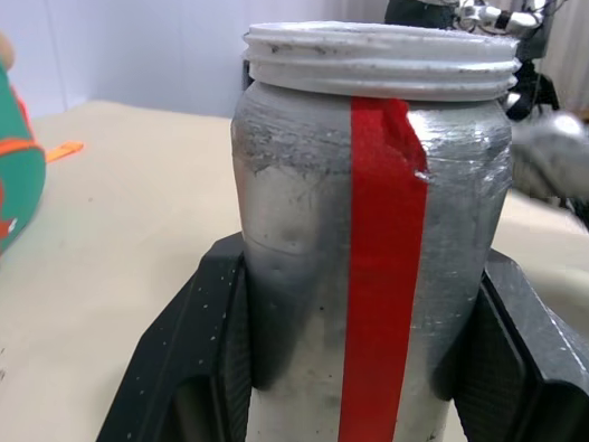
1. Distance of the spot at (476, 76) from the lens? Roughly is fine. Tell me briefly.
Around 2 inches.
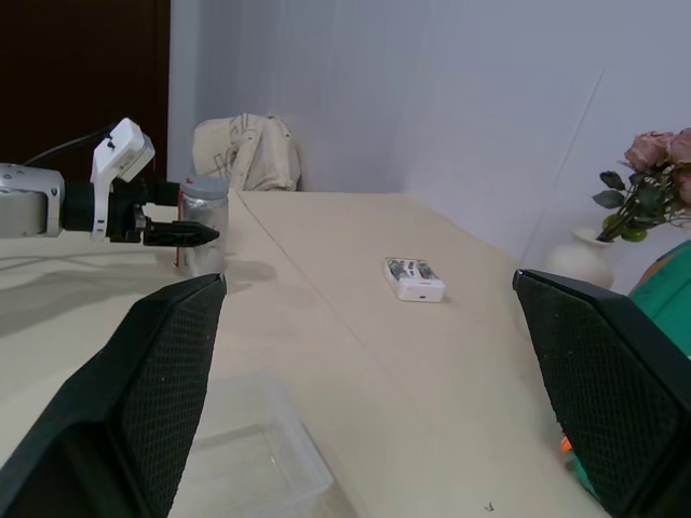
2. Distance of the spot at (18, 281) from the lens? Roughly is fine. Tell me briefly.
Around 16 inches.
